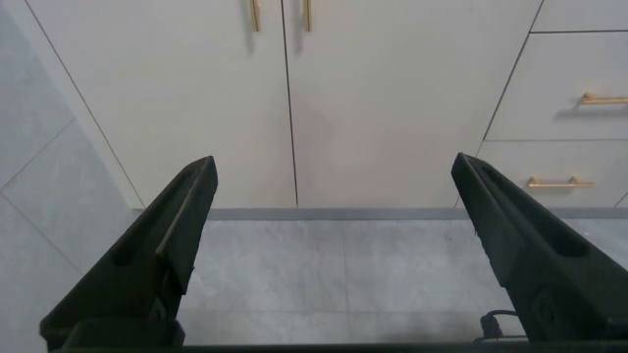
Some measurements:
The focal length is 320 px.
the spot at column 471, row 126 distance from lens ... 661 millimetres
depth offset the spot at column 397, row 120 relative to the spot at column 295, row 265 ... -220 millimetres
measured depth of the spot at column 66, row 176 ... 621 millimetres
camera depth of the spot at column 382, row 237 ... 929 millimetres
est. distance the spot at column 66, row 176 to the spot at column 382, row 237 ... 771 millimetres
